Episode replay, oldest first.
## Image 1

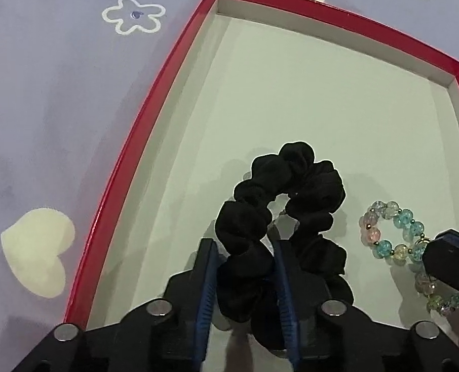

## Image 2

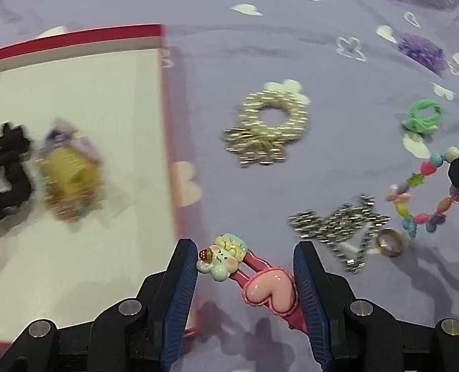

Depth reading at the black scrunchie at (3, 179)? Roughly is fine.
19 centimetres
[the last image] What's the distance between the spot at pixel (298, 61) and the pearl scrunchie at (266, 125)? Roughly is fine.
12 centimetres
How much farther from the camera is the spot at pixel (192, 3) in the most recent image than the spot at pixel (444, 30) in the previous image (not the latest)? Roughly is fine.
11 centimetres
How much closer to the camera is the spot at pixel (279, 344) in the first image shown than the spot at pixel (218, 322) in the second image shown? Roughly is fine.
6 centimetres
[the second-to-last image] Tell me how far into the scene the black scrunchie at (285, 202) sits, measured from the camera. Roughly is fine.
14 centimetres
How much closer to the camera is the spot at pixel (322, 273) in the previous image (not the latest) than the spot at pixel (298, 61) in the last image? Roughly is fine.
20 centimetres
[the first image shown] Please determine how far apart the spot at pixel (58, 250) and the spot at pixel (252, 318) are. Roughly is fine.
9 centimetres
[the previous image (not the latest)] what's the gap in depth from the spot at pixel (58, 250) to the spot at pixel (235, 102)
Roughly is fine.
5 centimetres
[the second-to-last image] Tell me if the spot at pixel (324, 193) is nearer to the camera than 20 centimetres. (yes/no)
Yes
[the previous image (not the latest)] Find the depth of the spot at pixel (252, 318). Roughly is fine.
11 centimetres
